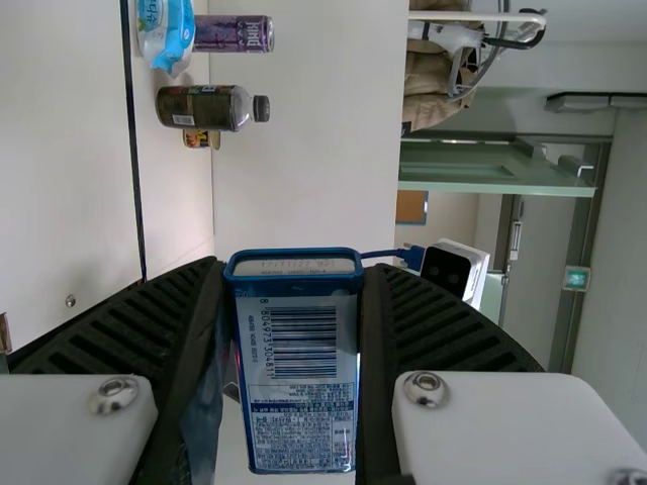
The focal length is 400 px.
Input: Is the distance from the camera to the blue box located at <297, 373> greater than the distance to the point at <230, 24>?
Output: No.
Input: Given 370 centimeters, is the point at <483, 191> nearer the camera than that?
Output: Yes.
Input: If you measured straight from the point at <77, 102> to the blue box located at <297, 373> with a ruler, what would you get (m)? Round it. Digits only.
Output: 0.44
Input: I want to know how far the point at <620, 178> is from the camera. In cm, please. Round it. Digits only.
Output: 227
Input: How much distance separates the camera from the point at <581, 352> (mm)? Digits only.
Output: 2617
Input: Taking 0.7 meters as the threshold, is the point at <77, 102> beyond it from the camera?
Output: No.
